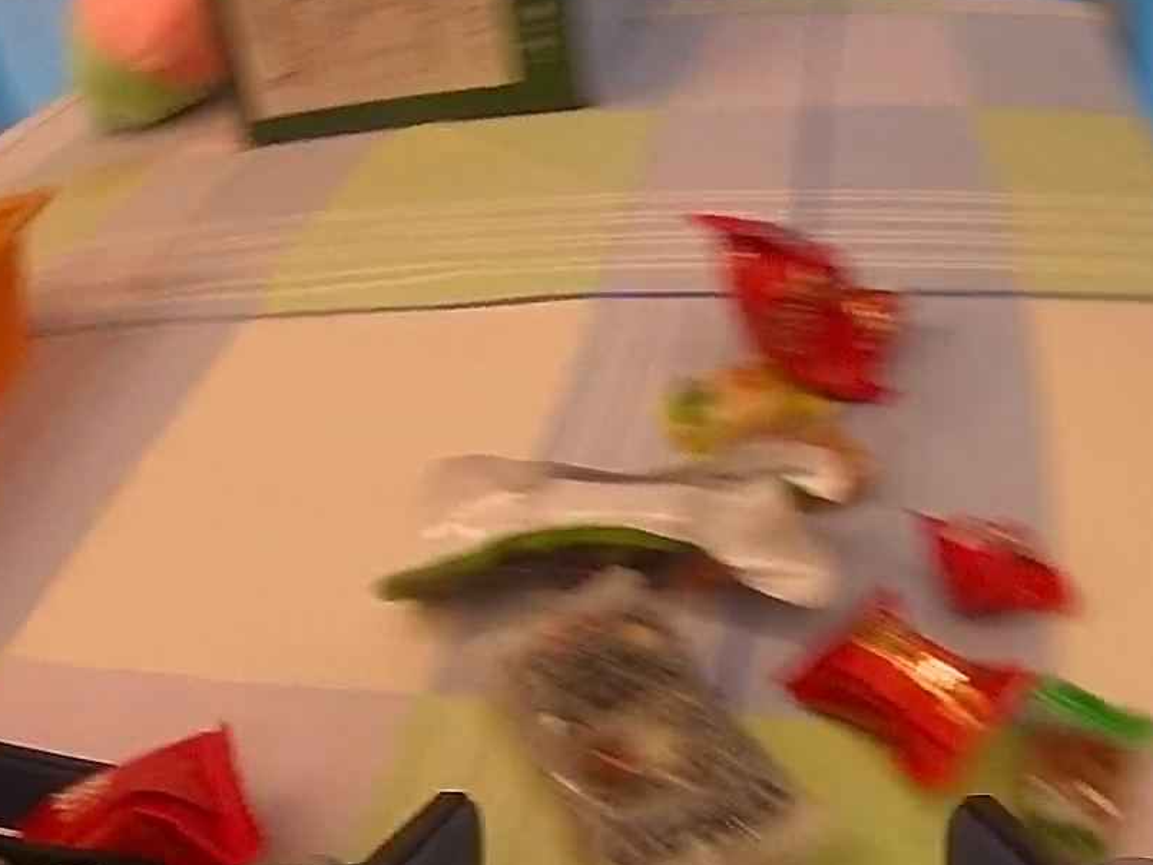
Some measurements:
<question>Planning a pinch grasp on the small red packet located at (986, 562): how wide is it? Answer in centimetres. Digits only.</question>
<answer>2.3</answer>
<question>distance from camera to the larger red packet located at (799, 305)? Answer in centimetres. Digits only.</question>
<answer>29.3</answer>
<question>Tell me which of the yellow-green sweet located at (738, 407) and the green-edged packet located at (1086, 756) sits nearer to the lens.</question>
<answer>green-edged packet</answer>
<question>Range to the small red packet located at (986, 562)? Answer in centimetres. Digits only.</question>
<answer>24.8</answer>
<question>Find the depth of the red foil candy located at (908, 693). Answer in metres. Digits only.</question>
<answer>0.222</answer>
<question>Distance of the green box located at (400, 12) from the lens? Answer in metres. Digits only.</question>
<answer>0.471</answer>
